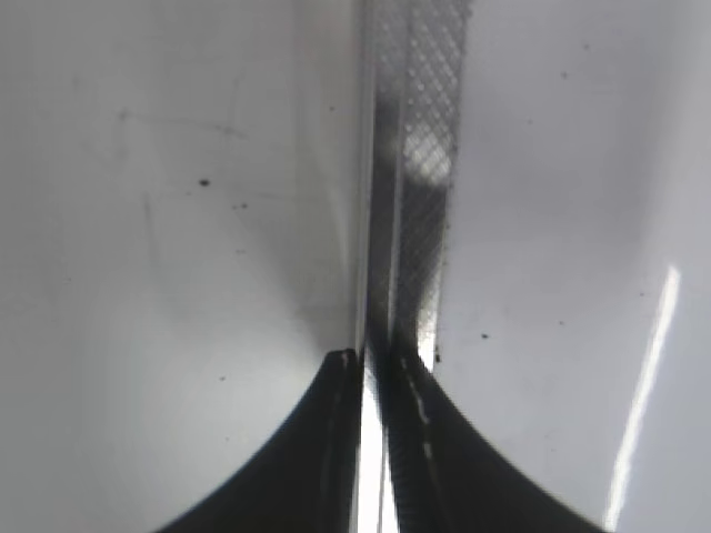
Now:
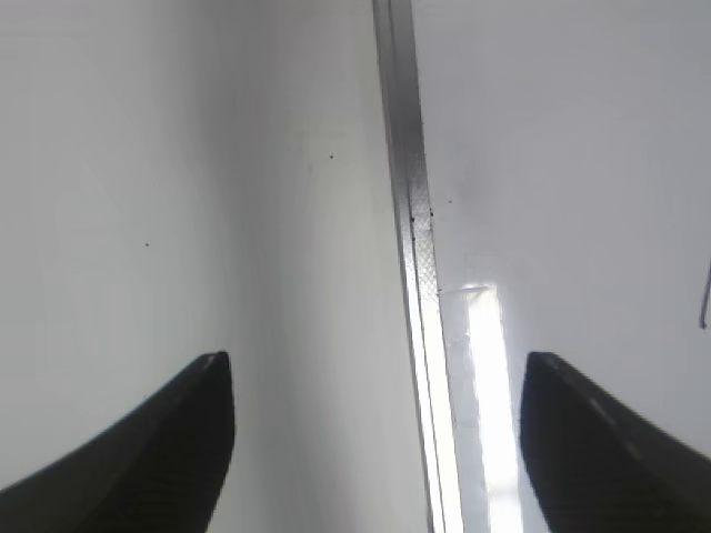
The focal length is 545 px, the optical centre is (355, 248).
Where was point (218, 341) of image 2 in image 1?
out of view
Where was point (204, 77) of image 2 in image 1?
out of view
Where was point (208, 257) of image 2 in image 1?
out of view
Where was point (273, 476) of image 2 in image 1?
out of view
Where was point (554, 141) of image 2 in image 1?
out of view
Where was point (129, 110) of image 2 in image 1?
out of view
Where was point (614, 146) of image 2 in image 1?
out of view
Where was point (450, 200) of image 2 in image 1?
[495, 316]
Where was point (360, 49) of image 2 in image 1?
out of view
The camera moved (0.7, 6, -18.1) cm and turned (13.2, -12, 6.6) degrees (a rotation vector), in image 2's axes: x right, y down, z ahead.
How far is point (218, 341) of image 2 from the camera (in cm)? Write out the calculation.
In image 1: out of view, so can't triangulate
Estimated depth ≈ 30.6 cm
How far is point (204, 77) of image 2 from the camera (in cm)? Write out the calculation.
In image 1: out of view, so can't triangulate
Estimated depth ≈ 28.5 cm
